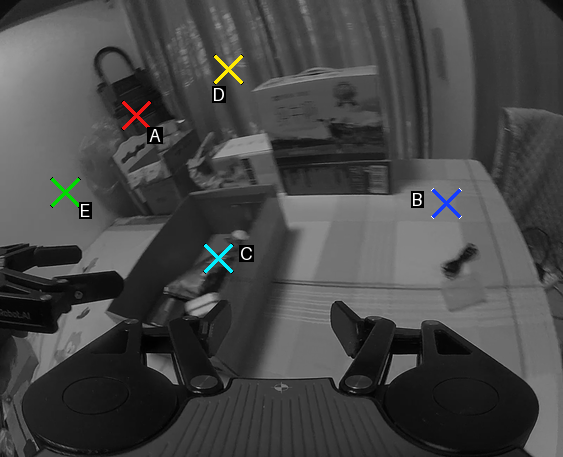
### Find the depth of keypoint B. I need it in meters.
It's about 0.520 metres away.

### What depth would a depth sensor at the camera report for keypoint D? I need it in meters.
Looks like 1.425 metres.

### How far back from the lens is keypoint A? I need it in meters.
1.546 metres from the camera.

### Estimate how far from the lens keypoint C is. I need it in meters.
The camera is 0.490 metres from keypoint C.

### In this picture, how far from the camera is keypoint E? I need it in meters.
1.204 metres, roughly.

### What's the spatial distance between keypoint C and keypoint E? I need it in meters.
Looks like 1.456 metres.

